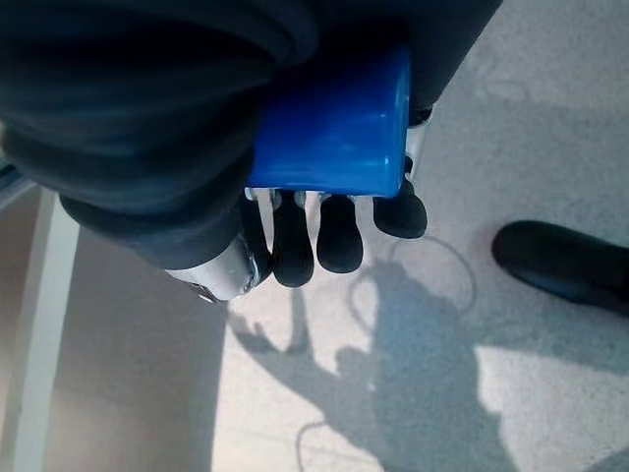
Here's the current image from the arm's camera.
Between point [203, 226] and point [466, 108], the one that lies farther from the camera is point [466, 108].
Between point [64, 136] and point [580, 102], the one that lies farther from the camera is point [580, 102].
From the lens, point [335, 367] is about 37.6 cm away.
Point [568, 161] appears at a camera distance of 37.2 cm.
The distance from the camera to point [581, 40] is 38.3 cm.
